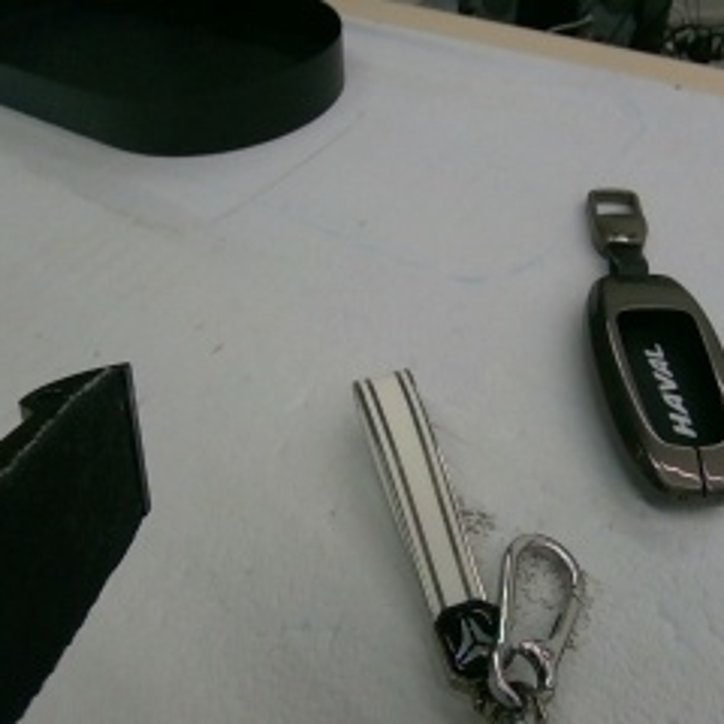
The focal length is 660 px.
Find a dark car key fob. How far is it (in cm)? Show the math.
Pixel: (668, 384)
Edge pixels: (598, 369), (711, 326)
Size in the image = √((711 − 598)² + (369 − 326)²) = 121 px
Actual size ≈ 3.9 cm
Distance = focal length × actual size / size in the image = 660 × 3.9 / 121 = 21.3 cm
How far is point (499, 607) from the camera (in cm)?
16.0
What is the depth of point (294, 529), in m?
0.185
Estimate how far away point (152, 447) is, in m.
0.207
